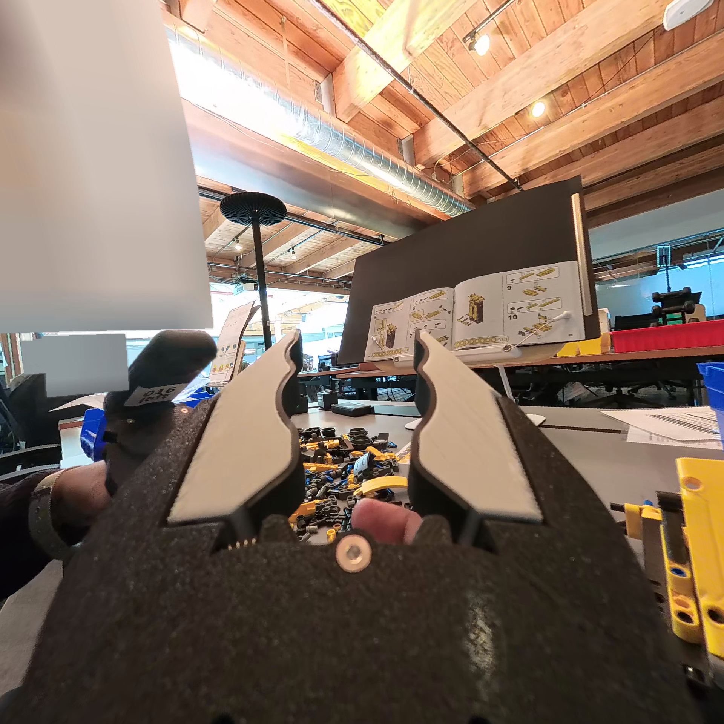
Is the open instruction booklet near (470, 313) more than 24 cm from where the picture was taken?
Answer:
yep
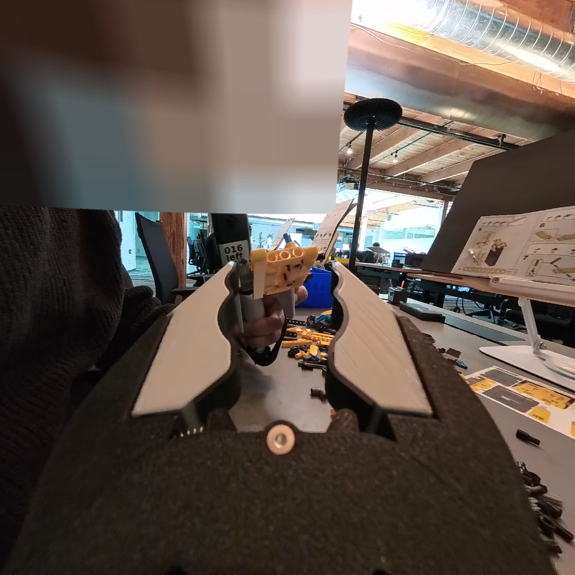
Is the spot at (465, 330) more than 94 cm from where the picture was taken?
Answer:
nope
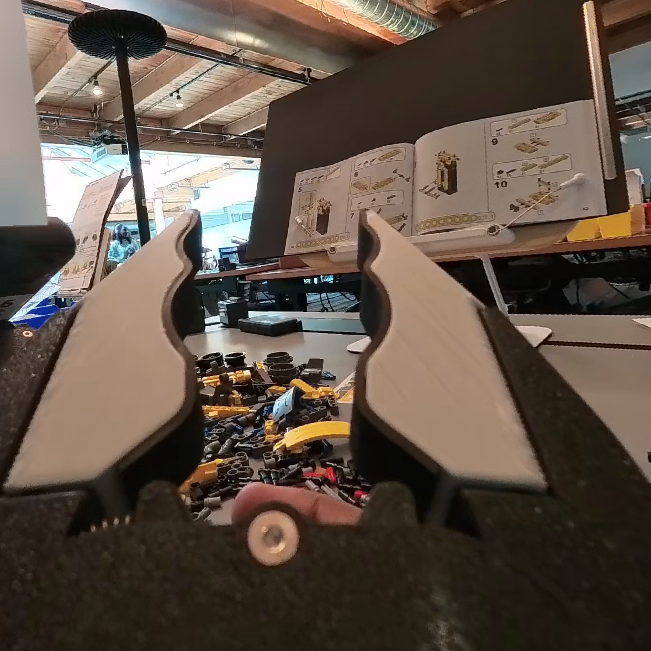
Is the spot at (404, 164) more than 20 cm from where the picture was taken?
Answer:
yep
